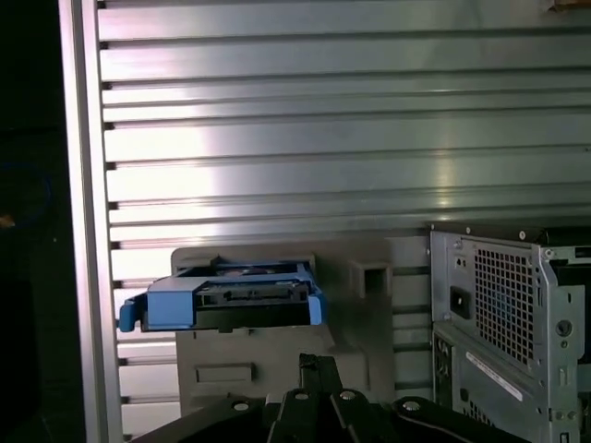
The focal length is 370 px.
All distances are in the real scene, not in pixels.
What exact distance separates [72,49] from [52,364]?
1.157 m

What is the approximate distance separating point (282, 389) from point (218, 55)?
13.39 inches

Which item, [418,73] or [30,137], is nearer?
[418,73]

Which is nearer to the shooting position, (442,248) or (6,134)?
(442,248)

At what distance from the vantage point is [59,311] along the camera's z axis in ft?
3.785

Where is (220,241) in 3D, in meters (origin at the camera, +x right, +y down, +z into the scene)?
(-0.076, 0.015, 0.367)

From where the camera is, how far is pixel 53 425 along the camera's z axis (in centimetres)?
116.1

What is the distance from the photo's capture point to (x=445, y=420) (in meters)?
0.099

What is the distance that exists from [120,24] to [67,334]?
3.669 ft

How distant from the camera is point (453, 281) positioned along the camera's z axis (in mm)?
345

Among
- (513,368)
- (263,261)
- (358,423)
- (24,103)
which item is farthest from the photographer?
(24,103)

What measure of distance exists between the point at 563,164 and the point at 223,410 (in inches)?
16.53

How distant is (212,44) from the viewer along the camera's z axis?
35.9cm

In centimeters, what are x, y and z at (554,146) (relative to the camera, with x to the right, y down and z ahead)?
(26.8, -8.3, 37.4)

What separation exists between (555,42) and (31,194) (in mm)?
1340

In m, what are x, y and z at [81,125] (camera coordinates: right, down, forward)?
(-0.213, -0.100, 0.359)

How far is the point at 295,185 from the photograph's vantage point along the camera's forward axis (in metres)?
0.367

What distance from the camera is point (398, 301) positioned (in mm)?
373

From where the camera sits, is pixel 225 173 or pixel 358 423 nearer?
pixel 358 423

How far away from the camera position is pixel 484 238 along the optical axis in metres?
0.290

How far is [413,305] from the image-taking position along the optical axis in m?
0.374

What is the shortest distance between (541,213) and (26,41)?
143.7 cm

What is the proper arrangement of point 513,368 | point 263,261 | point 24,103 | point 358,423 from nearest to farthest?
1. point 358,423
2. point 513,368
3. point 263,261
4. point 24,103
